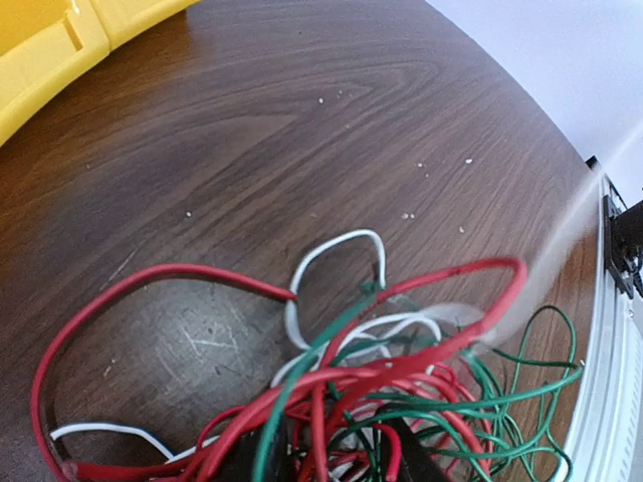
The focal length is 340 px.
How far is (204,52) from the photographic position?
178mm

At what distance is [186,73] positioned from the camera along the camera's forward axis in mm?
164

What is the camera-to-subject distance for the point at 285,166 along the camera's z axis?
6.39 inches

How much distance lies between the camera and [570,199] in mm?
324

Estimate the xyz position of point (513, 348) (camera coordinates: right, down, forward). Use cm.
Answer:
(10.9, 5.8, 17.5)

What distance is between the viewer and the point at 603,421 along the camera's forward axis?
189 mm

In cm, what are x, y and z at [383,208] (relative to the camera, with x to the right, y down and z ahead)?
(2.8, -2.3, 17.7)

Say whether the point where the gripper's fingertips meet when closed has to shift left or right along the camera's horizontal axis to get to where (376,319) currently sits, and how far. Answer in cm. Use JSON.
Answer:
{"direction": "right", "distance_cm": 1.9}

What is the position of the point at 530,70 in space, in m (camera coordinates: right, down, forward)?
(0.354, -0.318, 0.467)

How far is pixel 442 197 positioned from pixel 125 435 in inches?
8.09

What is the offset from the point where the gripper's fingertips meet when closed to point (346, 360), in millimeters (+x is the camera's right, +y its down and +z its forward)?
(5, -11, 32)

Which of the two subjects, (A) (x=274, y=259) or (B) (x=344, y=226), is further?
(B) (x=344, y=226)

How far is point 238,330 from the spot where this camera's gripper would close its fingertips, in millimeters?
49

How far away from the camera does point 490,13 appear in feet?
1.471

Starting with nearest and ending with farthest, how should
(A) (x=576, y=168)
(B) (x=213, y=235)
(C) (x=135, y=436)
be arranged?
(C) (x=135, y=436) < (B) (x=213, y=235) < (A) (x=576, y=168)

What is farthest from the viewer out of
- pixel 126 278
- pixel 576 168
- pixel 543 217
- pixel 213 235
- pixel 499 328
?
pixel 576 168

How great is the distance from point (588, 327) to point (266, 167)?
28.2 centimetres

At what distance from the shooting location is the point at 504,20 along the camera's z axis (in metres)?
0.443

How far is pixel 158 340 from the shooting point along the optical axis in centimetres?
10.4

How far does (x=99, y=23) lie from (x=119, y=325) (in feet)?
0.429

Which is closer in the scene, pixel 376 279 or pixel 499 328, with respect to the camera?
pixel 376 279

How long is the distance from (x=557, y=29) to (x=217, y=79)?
57.7 cm

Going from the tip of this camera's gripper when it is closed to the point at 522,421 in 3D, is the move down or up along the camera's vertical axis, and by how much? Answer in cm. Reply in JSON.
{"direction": "down", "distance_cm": 4.4}

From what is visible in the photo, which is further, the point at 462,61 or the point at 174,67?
the point at 462,61

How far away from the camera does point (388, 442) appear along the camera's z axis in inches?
3.01

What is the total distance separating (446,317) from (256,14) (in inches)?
10.26

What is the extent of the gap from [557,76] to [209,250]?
0.628m
